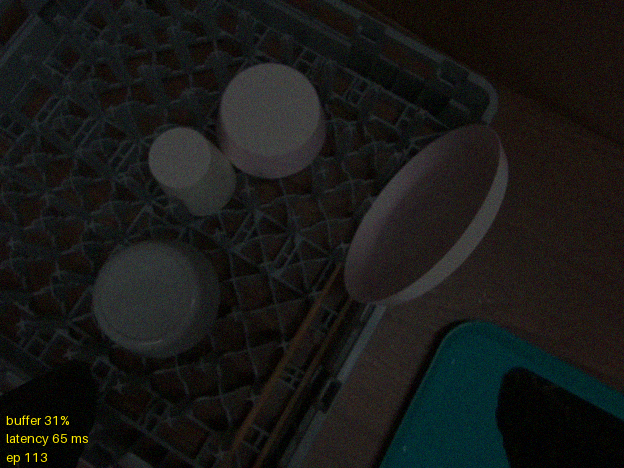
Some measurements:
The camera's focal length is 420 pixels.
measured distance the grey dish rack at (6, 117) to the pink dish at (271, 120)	32.3 cm.
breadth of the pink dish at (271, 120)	10.5 cm.
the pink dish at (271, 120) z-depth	41.3 cm.
